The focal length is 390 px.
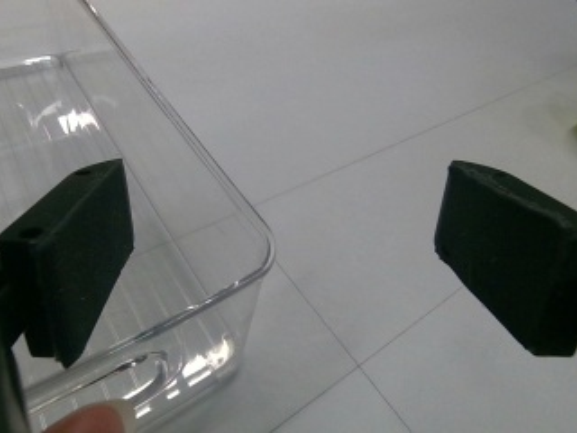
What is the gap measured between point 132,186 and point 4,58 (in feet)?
0.496

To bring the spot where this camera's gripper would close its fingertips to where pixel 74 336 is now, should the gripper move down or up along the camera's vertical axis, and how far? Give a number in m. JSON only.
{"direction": "down", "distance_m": 0.028}

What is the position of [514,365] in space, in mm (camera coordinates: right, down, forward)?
(95, 63, 172)

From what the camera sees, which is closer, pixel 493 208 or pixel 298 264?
pixel 493 208

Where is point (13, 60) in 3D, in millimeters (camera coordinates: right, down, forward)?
(-183, -104, 246)

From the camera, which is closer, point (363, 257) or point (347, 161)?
point (363, 257)

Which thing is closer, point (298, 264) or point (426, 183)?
point (298, 264)

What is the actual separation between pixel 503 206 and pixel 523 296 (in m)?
0.018

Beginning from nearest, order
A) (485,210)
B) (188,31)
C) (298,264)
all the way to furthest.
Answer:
(485,210), (298,264), (188,31)

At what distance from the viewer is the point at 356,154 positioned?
24.5 centimetres

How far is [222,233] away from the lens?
18.7cm

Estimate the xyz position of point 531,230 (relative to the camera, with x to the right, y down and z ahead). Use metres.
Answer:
(0.046, 0.003, 0.078)

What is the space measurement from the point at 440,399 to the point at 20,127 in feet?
0.806

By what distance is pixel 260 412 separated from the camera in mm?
139

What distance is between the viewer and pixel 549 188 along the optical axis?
0.840ft

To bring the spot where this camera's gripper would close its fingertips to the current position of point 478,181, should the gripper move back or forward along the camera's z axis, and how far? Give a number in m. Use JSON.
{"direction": "back", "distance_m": 0.018}

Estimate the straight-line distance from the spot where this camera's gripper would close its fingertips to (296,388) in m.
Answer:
0.080

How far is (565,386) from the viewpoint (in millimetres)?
169

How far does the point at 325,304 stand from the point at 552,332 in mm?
103

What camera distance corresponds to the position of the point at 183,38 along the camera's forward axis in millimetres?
302

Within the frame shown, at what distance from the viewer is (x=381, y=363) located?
0.160 m

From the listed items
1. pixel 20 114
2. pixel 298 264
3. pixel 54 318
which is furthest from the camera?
pixel 20 114

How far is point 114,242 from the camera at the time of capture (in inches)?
3.54

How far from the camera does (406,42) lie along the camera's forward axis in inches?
14.27

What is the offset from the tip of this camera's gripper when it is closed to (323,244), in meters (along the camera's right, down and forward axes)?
(0.020, 0.018, 0.086)

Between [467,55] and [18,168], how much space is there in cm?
36.8

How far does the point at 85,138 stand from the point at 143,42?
4.63 inches
